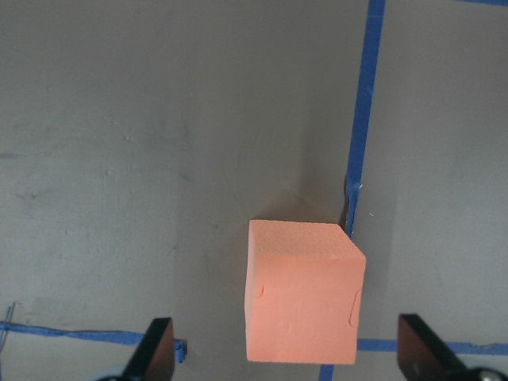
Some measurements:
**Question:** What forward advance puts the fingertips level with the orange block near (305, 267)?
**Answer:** 3.2 centimeters

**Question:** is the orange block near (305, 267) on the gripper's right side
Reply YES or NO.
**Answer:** YES

